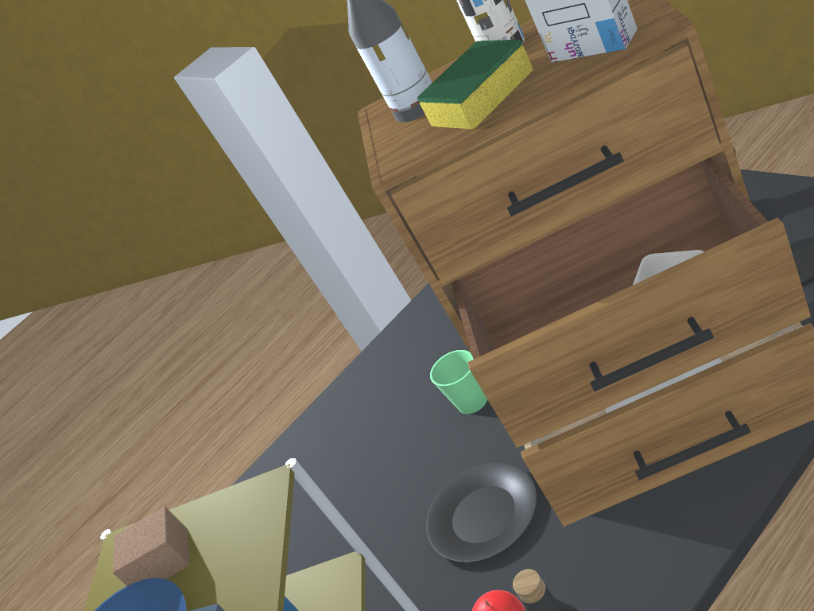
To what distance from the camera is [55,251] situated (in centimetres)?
483.1

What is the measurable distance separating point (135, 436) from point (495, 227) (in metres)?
3.050

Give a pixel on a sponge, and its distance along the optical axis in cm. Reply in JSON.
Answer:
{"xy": [475, 83], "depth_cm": 98.5}

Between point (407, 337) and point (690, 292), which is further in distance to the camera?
point (407, 337)

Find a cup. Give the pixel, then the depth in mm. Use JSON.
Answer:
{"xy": [463, 389], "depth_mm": 1512}

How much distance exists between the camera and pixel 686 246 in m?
1.148

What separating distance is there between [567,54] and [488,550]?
685mm

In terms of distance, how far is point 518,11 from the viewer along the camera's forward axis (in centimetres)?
341.2

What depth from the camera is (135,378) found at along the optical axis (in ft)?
13.544

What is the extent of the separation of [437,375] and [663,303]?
0.657 metres

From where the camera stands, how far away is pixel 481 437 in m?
1.504

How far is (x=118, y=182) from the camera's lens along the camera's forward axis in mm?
4407

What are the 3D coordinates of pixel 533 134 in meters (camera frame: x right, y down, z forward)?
(0.132, -0.177, 0.981)

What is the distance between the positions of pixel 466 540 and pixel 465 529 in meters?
0.020

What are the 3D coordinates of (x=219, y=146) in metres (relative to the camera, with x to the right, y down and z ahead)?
(-0.824, -0.695, 4.134)

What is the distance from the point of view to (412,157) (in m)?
1.016

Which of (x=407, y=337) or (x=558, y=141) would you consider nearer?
(x=558, y=141)

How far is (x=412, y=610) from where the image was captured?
1255 mm

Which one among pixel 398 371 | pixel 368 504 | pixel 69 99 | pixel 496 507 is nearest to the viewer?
pixel 496 507
